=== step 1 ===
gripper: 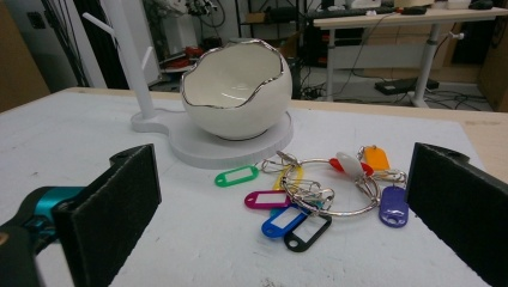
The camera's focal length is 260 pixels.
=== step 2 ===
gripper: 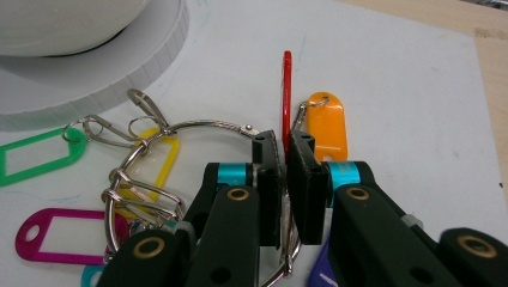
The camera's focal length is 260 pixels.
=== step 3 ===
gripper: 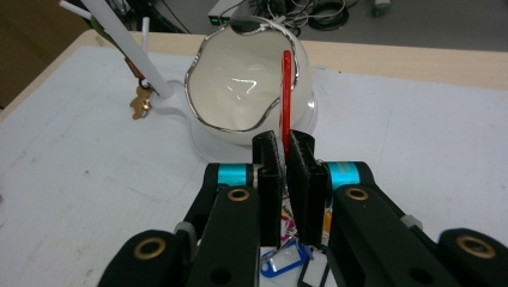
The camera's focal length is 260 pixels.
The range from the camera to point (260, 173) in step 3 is 8.2 cm.
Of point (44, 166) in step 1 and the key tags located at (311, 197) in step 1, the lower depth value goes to the key tags located at (311, 197) in step 1.
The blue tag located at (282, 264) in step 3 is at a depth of 24.0 cm.
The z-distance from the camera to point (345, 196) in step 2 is 6.8 cm.
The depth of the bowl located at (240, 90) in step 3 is 32.2 cm.
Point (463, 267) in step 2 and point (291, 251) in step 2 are 7.3 cm apart.
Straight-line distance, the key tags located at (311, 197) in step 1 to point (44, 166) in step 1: 33.9 cm.
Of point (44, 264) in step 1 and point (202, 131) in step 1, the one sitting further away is point (202, 131) in step 1.
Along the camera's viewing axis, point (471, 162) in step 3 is 24.5 cm out.
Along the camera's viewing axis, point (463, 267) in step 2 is 4.8 cm out.
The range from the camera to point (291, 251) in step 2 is 11.3 cm.
